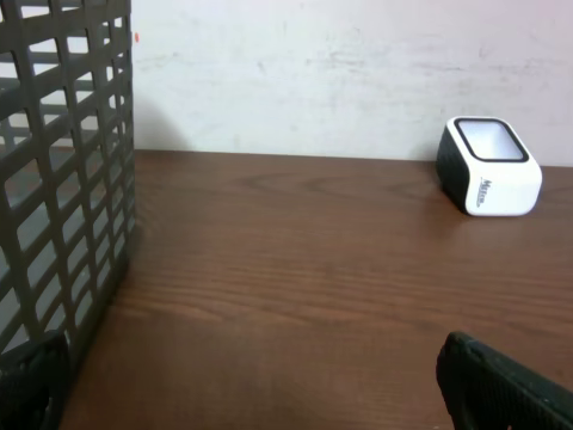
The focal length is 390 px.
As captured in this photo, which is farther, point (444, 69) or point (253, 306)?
point (444, 69)

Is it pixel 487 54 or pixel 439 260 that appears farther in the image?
pixel 487 54

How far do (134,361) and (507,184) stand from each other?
1.456 ft

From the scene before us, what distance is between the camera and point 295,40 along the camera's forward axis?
1.743ft

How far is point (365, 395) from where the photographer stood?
273 millimetres

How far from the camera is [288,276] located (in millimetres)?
373

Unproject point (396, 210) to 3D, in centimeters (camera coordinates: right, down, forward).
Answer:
(13.4, -0.5, 49.2)

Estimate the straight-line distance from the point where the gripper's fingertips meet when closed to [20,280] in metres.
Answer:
0.136

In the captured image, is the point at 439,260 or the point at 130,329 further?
the point at 439,260

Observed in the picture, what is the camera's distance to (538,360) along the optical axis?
0.313 m

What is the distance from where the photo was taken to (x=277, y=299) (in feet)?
1.133

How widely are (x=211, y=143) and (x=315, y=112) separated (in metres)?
0.167

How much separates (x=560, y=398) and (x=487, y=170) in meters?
0.449

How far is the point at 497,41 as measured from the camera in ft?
1.796

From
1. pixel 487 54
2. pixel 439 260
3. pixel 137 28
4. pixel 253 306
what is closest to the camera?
pixel 253 306

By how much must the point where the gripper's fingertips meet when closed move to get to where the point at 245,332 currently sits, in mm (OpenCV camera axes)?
(-24, 61, 216)

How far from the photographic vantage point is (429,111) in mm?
595

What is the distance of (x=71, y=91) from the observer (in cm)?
19.6

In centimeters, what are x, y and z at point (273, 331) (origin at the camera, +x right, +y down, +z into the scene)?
(-1.1, 9.4, 31.5)

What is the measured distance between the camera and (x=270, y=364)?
288 millimetres

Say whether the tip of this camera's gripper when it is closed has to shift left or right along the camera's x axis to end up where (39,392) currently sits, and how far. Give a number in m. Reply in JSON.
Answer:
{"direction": "left", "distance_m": 0.046}

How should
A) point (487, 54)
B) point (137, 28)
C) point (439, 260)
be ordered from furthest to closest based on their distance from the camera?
point (487, 54) → point (137, 28) → point (439, 260)

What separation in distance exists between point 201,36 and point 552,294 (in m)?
0.503

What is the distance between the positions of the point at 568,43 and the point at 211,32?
1.584 feet

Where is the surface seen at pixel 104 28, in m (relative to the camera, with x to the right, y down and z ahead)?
(-0.114, -0.117, 0.232)

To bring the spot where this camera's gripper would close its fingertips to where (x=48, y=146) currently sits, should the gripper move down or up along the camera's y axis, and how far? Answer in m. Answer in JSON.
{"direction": "up", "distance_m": 0.067}

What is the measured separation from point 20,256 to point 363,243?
0.332 metres
